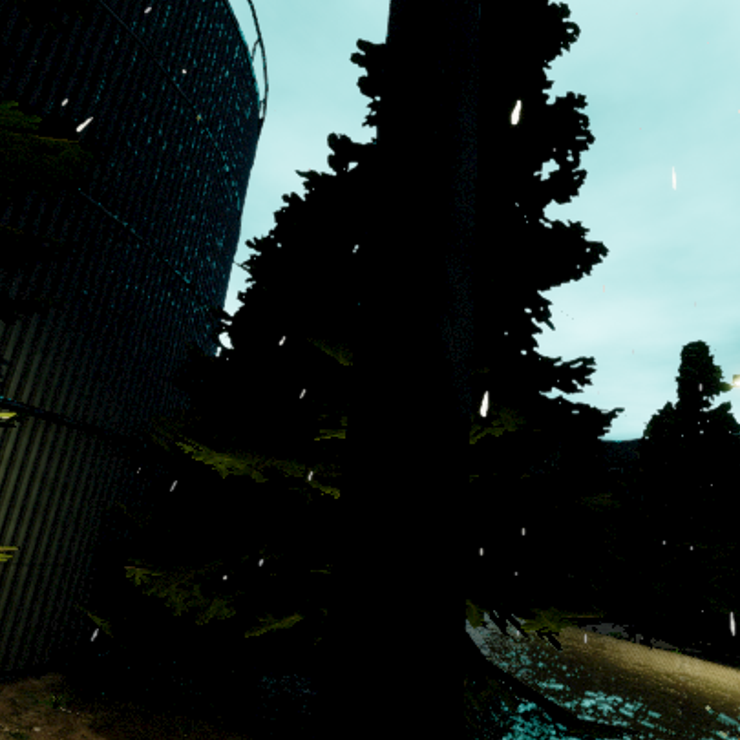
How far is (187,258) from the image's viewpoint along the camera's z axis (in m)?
11.0

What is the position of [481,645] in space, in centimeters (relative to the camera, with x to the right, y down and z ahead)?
(293, 699, 1550)

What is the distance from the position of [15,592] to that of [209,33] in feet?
33.4

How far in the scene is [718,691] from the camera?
15169 mm

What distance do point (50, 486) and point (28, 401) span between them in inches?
46.9

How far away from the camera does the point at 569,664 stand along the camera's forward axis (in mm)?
15185

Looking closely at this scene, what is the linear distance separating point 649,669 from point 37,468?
16617mm

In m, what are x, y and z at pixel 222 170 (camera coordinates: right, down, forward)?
(-3.11, -4.30, 12.30)

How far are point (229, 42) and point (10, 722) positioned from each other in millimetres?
12119

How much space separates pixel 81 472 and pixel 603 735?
7380mm

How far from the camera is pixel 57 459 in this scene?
26.6ft

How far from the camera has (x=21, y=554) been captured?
301 inches

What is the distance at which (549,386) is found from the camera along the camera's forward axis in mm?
8369

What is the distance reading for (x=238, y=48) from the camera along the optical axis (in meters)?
12.7

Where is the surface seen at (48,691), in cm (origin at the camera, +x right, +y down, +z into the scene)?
(-376, 373, 740)

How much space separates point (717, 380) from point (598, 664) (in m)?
18.0

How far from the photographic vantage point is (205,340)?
12.4 m

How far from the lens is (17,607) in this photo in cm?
761
